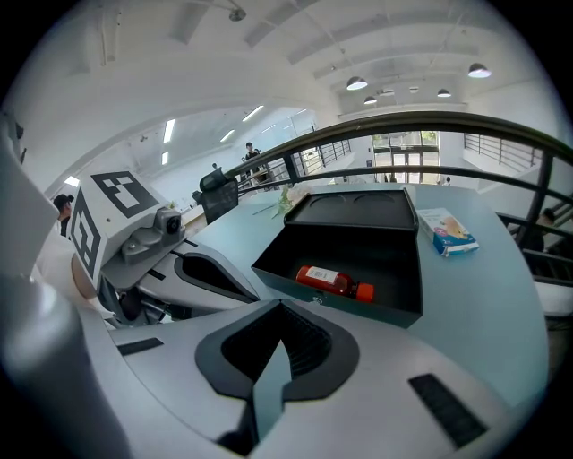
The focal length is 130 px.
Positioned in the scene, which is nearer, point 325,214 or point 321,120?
point 325,214

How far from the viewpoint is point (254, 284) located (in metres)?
0.27

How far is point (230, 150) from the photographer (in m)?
5.33

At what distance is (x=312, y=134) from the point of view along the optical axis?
1.883 feet

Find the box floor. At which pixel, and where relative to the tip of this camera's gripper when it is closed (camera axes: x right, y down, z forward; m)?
(358, 242), offset (0.137, -0.036, 0.111)

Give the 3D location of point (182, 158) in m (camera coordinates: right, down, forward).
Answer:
(-4.050, -2.959, 4.226)

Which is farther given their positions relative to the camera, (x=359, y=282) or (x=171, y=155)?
(x=171, y=155)

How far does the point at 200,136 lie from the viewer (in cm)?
399.0

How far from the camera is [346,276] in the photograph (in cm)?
16.5

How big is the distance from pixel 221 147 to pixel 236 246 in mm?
6539

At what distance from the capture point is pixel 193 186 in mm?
4960

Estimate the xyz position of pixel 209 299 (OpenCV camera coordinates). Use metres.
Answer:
(-0.058, 0.052, 0.091)

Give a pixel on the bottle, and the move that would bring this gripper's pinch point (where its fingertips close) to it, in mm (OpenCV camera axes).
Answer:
(333, 281), offset (70, 9, 55)

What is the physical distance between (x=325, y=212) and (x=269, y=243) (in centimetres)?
18.2

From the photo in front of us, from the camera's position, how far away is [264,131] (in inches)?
181.34

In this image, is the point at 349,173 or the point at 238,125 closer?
the point at 349,173

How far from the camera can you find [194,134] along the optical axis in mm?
3668

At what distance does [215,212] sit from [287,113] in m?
4.87

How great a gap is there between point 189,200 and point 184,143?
7.518 ft
